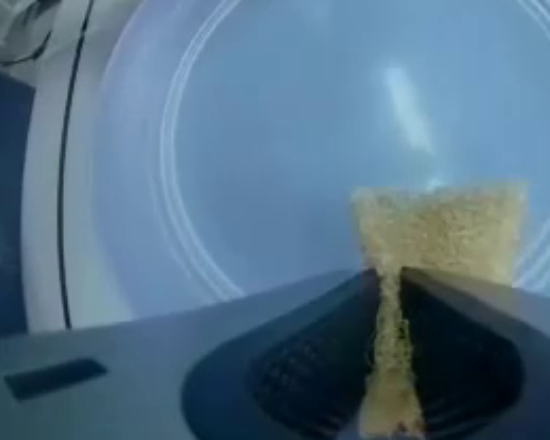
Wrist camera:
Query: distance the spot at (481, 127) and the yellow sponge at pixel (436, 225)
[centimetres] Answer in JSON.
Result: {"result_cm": 4.8}
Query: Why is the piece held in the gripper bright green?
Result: It isn't green; it's a yellowish tan.
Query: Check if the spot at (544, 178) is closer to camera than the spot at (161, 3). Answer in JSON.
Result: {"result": true}
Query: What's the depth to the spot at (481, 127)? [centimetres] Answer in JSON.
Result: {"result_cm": 11.1}
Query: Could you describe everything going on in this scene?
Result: A dark gripper at the bottom of the view is pinching a tan, rough-textured, sponge-like piece. Behind it is a large, smooth, bluish round surface with a pale curved rim line and a bright reflection. A light-coloured surface with a dark line running along it is visible on the left.
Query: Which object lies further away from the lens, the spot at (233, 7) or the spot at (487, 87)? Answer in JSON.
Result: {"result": "spot at (233, 7)"}
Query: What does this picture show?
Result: It shows a close-up of a gripper squeezing a yellowish, sponge-like piece over a shiny, round, bluish surface.
